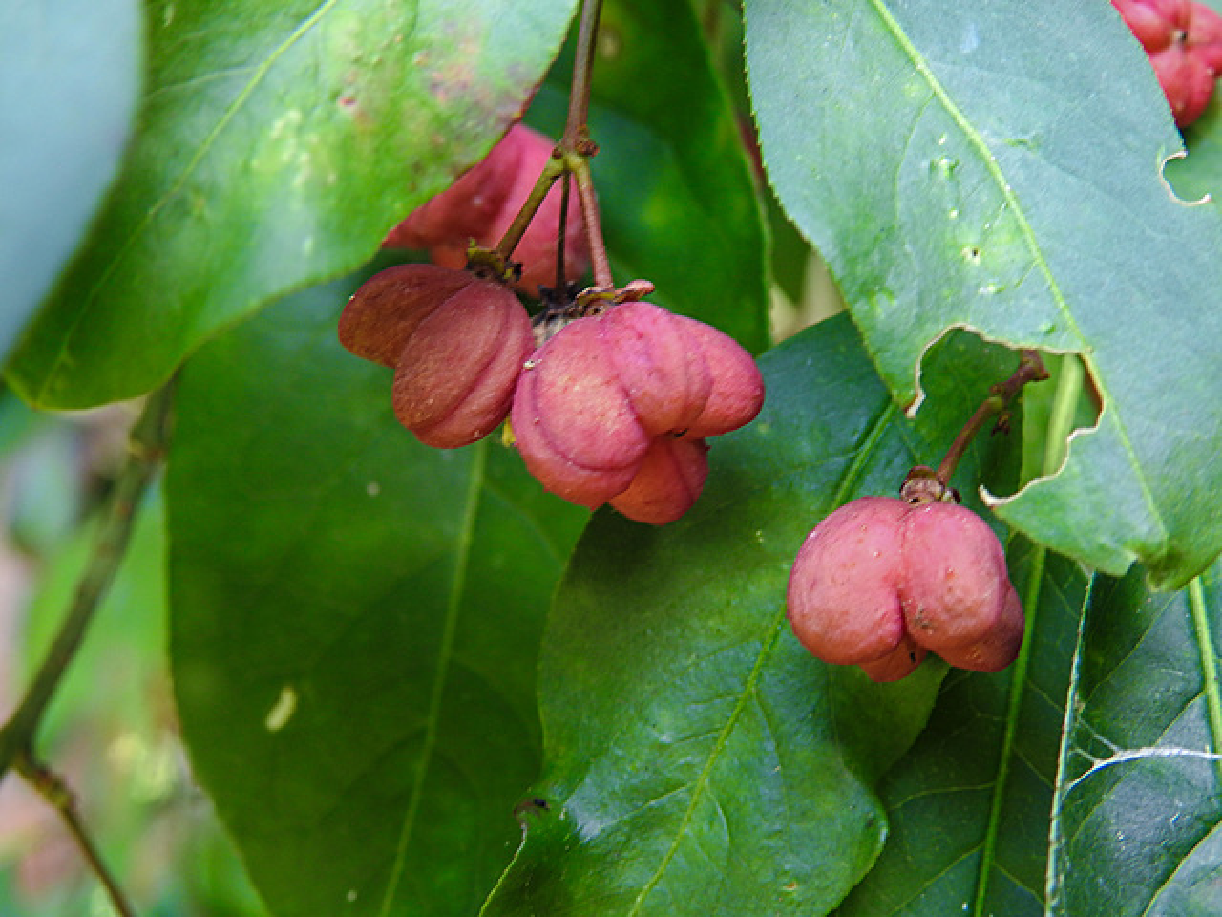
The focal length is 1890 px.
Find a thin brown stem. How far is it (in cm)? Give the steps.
Pixel: (976, 423)
Opposite edges: (913, 501), (1039, 356)
Span in the image = sqrt((1039 - 913)**2 + (501 - 356)**2) = 192 px
Physical span ~ 1.2 cm
Distance = focal length * physical span / span in the image = 1890 * 1.2 / 192 = 11.8 cm
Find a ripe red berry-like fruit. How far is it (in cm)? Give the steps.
Pixel: (631, 409)
Opposite edges: (520, 449), (755, 365)
Span in the image = sqrt((755 - 520)**2 + (449 - 365)**2) = 250 px
Physical span ~ 1.4 cm
Distance = focal length * physical span / span in the image = 1890 * 1.4 / 250 = 10.6 cm
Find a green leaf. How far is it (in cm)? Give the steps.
Pixel: (724, 663)
Opposite edges: (610, 916), (867, 360)
Span in the image = sqrt((867 - 610)**2 + (916 - 360)**2) = 613 px
Physical span ~ 3.7 cm
Distance = focal length * physical span / span in the image = 1890 * 3.7 / 613 = 11.4 cm
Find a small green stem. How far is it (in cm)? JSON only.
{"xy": [592, 224], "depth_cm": 10.8}
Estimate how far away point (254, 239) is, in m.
0.10
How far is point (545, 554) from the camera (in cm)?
14.9
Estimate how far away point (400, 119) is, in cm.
10.2
